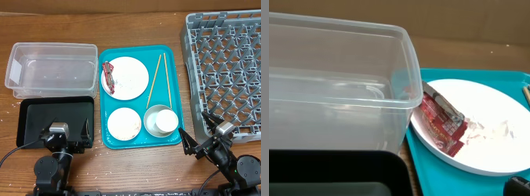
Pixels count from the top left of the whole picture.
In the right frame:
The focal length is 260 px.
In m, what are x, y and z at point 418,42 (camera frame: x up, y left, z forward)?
(0.126, -0.042, 0.584)

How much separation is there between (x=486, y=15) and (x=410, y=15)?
7.09 inches

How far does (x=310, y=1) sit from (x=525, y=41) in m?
0.530

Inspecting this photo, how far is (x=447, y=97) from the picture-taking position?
401 mm

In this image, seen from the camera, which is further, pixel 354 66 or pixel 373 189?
pixel 354 66

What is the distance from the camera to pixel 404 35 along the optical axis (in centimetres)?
34.1

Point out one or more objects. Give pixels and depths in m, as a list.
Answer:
- larger plate (508, 151): 0.335 m

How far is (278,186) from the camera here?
0.247 meters

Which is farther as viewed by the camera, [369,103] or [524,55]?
[524,55]

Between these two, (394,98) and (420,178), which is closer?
(420,178)

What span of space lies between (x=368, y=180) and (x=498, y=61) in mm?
424

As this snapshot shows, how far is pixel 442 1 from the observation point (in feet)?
1.874

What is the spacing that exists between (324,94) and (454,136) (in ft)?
0.641

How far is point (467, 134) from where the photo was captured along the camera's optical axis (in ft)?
1.152

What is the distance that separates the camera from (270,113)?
21.2 centimetres

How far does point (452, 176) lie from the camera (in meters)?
0.295

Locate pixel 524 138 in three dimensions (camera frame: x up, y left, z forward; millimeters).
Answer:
(-55, -171, 360)

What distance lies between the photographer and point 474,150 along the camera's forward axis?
1.082 ft
